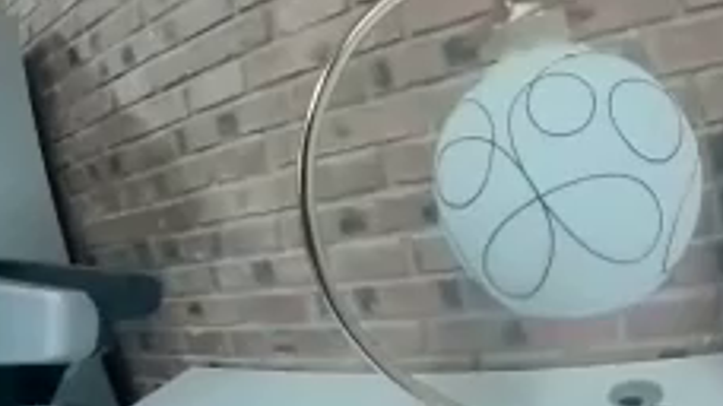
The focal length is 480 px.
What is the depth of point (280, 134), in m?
0.661
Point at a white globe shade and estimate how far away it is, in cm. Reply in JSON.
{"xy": [562, 163], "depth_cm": 17.6}
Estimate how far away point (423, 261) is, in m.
0.604
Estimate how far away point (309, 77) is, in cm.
62.6
